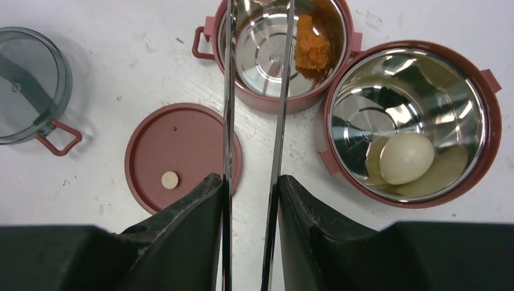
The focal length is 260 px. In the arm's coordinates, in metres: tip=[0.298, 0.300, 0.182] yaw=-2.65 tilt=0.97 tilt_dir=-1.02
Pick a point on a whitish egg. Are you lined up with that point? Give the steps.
Whitish egg: pixel (407, 151)
Spot straight below the gripper: (264, 173)
Offset right in the picture: about 0.149 m
Offset up in the picture: about 0.024 m
Picture right, in the arm's axes = (cos(yaw), sin(yaw)) = (cos(-2.65), sin(-2.65)) = (-0.882, -0.472)
Picture up, in the arm's axes = (-sin(yaw), cos(yaw)) = (0.472, -0.882)
Move = offset right * picture right + offset up * picture up = 0.149 * (-0.882, -0.472) + 0.024 * (0.472, -0.882) = (-0.120, -0.091) m
Goal = tip + move = (0.298, 0.300) + (-0.120, -0.091) = (0.178, 0.209) m
Length of the move = sqrt((-0.120)^2 + (-0.091)^2) = 0.151 m
Lined up (within 0.02 m)? 0.151 >= 0.02, so no
